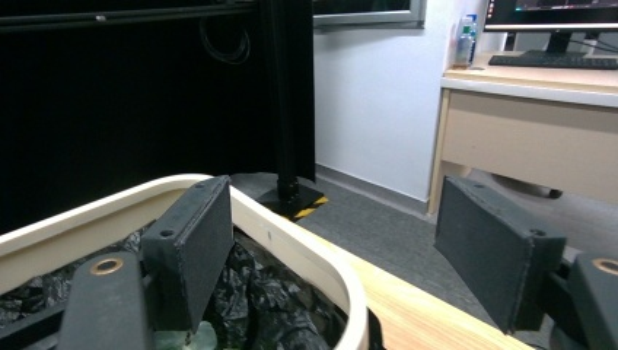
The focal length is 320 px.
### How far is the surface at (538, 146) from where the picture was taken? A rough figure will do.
48 inches

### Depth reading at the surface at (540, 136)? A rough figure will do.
47 inches

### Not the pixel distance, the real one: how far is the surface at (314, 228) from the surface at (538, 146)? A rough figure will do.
41 inches

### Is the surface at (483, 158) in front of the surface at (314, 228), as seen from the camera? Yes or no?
yes

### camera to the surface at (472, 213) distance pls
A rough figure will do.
3 inches

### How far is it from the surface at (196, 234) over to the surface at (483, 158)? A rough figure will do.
60 inches

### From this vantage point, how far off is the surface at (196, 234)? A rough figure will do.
3 inches

